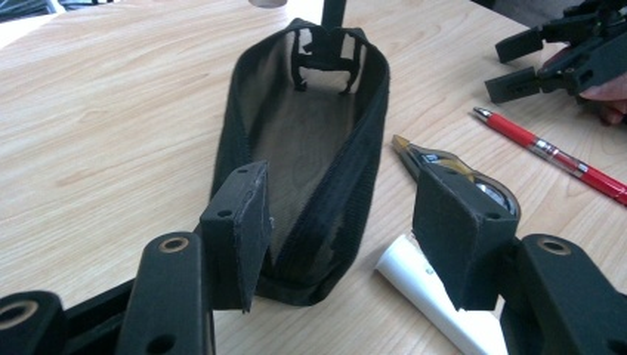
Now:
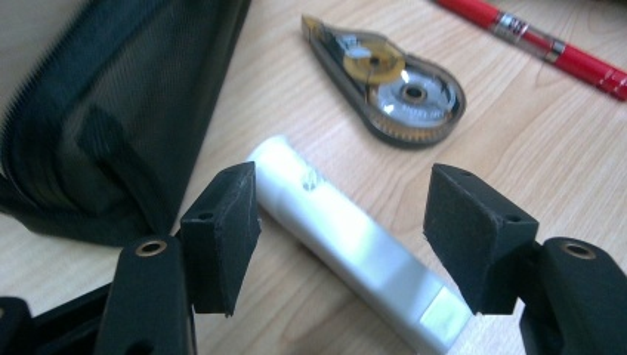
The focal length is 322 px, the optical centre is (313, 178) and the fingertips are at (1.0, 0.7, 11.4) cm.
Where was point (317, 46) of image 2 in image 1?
[405, 158]
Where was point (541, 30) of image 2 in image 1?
[568, 152]
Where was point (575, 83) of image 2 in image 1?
[597, 195]
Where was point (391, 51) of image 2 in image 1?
[462, 166]
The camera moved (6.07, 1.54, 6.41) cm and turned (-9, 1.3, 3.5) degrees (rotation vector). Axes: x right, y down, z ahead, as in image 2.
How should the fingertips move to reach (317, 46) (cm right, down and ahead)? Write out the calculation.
In image 1: (405, 158)
Lens distortion: small
With the camera's turn undone = (405, 158) rotated by (9, -1.3, -3.5) degrees = (396, 101)
Disparity in x = 396 − 317 = 79 px
Pixels from centre = 396 − 313 = 83 px
Depth = (focal length × move right − pixels from centre × move ahead) / disparity = (322 × 6.07 − 83 × 6.41) / 79 = (1954.54 − 532.03) / 79 = 1422.51 / 79 = 18.0 cm
Right of the camera = (x − centre x) × depth / focal length = (317 − 313) × 18.0 / 322 = 0.2 cm
Down from the camera = (y − centre y) × depth / focal length = (46 − 178) × 18.0 / 322 = -7.4 cm
From the fingertips = (right, down, depth) − fingertips = (0.2, -7.4, 18.0) − (1.0, 0.7, 11.4) = (-0.8, -8.1, 6.6) cm
If I closed now, would that point be between the fingertips? no
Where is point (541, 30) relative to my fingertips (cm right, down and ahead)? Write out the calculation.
In image 1: (568, 152)
Lens distortion: small
With the camera's turn undone = (568, 152) rotated by (9, -1.3, -3.5) degrees = (560, 85)
Disparity in y = 85 − 30 = 55 px
Pixels from centre = 85 − 178 = -93 px
Depth = (focal length × move down − pixels from centre × move ahead) / disparity = (322 × 1.54 − (-93) × 6.41) / 55 = (495.88 − (-596.13)) / 55 = 1092.01 / 55 = 19.9 cm
Right of the camera ≈ 14.3 cm
Down from the camera ≈ -9.2 cm
From the fingertips = (right, down, depth) − fingertips = (14.3, -9.2, 19.9) − (1.0, 0.7, 11.4) = (13.3, -9.9, 8.5) cm
If I closed now, would that point be between the fingertips? no
